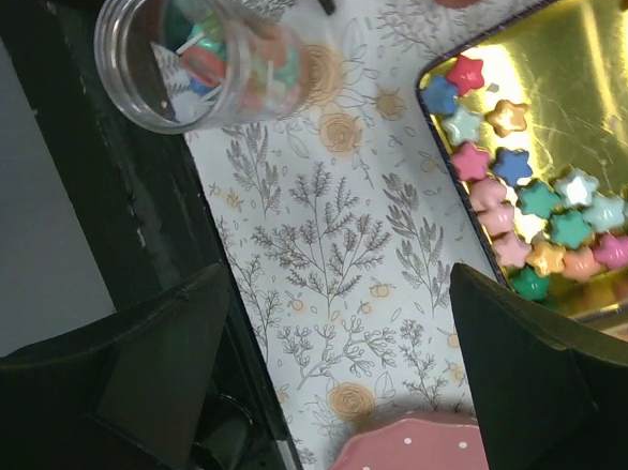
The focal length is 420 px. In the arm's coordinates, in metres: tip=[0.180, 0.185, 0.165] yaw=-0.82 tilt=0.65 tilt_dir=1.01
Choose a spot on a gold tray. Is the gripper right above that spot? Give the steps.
Gold tray: at (596, 67)
Going straight down, the gripper lands at: (383, 194)
Gap right in the image ≈ 0.124 m
Gap up in the image ≈ 0.081 m
Image right, in the arm's axes = (cos(yaw), sin(yaw)) = (cos(-0.82), sin(-0.82)) = (0.682, -0.731)
Image up, in the arm's axes = (-sin(yaw), cos(yaw)) = (0.731, 0.682)
Move = gap right × image right + gap up × image up = 0.124 × (0.682, -0.731) + 0.081 × (0.731, 0.682) = (0.144, -0.035) m
Target = tip + move = (0.180, 0.185) + (0.144, -0.035) = (0.324, 0.150) m
Length of the move = √(0.144² + (-0.035)²) = 0.148 m
Lined up (within 0.02 m)? 0.148 ≥ 0.02, so no
